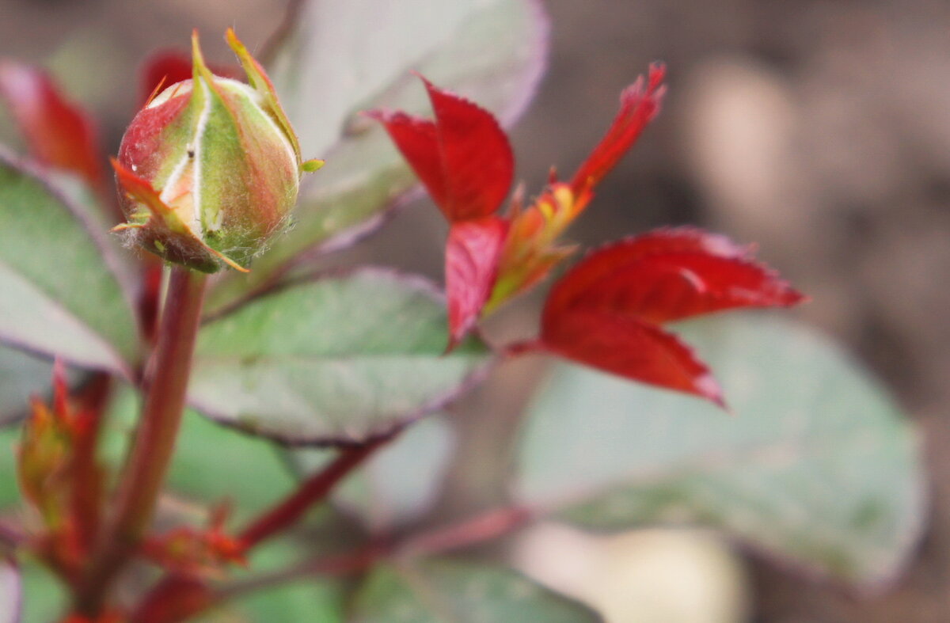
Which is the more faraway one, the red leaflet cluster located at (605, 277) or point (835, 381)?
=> point (835, 381)
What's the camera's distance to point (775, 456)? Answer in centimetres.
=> about 17.6 centimetres
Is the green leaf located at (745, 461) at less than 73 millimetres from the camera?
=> no
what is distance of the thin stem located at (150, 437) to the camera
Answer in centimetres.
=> about 11.3 centimetres
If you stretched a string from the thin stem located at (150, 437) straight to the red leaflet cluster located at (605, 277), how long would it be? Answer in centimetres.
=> about 3.8 centimetres
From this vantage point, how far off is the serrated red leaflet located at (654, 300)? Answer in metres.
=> about 0.116 metres
